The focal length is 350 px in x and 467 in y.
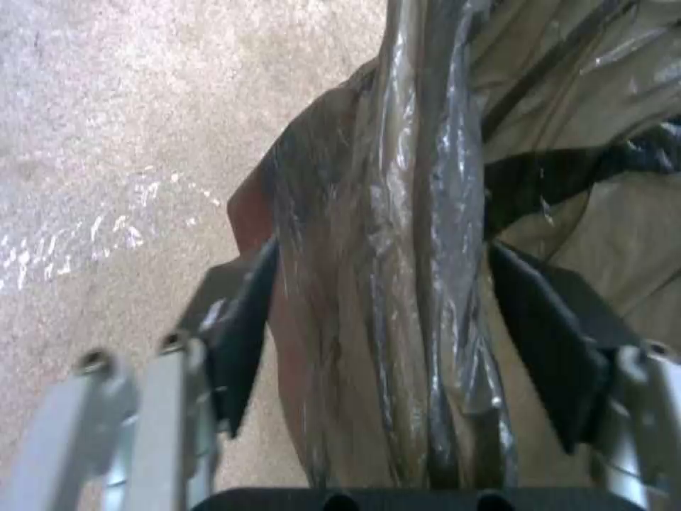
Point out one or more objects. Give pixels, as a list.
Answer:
- trash can (411, 235)

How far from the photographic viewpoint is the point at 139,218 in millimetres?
281

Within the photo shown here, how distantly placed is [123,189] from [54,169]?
0.05 metres

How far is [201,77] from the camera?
0.30 metres

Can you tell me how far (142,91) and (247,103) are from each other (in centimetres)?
8.4

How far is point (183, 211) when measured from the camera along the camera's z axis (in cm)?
29.4

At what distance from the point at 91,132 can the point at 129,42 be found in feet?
0.21

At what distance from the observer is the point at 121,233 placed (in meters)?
0.28

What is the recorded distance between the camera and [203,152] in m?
0.30

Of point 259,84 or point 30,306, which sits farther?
point 259,84

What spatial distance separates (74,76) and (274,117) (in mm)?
159

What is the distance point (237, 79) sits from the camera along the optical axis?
0.31 m

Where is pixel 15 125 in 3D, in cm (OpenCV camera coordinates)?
(-24.7, -7.8, 26.3)

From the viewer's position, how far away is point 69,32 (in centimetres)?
27.4

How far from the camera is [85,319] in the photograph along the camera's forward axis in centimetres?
26.0

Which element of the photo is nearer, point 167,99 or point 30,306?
point 30,306

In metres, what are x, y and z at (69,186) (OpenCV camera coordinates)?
(-0.208, -0.044, 0.267)
